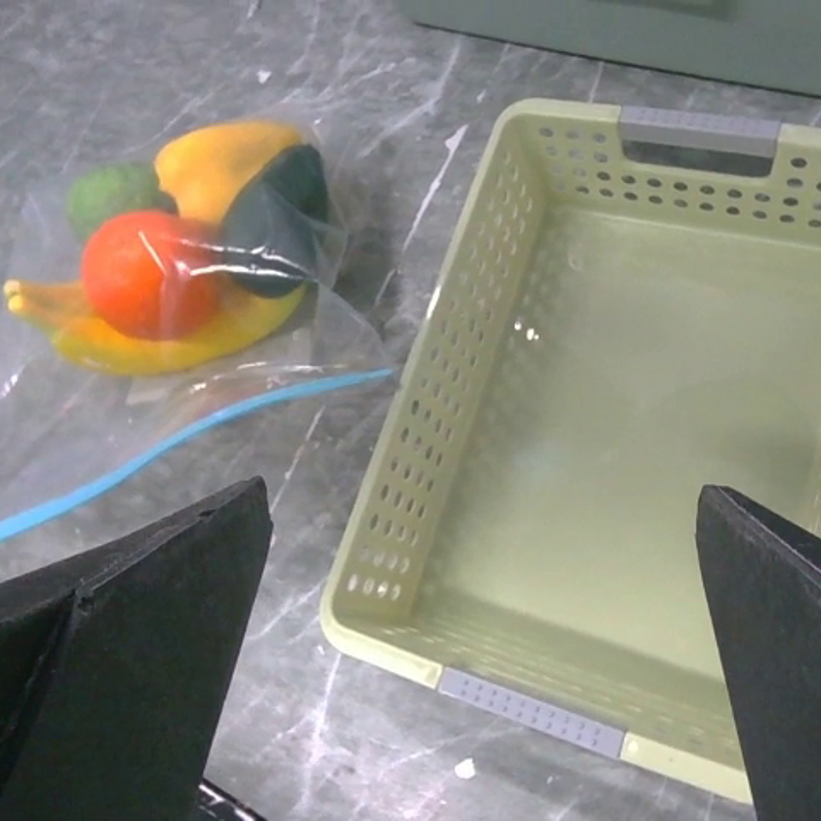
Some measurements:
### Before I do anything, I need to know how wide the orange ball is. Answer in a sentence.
The orange ball measures 76 millimetres across.

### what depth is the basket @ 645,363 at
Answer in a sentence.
Seen from the camera, the basket @ 645,363 lies at a depth of 422 millimetres.

